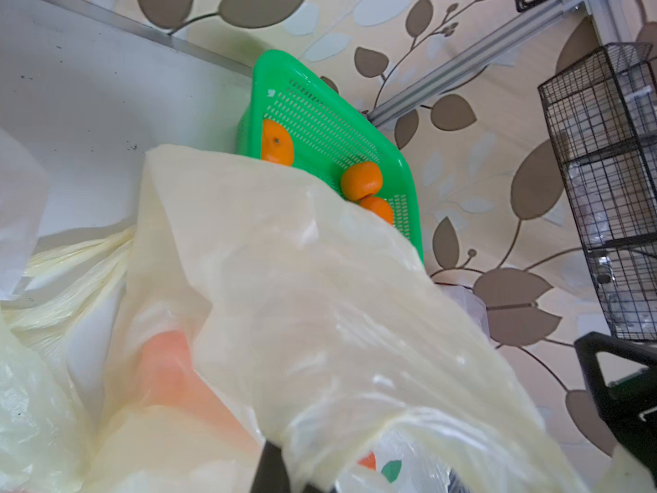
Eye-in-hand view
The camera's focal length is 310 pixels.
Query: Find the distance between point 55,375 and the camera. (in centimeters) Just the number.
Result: 21.8
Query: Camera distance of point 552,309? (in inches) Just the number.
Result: 24.8
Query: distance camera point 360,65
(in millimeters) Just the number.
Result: 597
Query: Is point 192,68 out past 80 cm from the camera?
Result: no
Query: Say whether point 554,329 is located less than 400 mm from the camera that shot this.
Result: no
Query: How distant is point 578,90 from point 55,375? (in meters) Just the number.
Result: 0.788
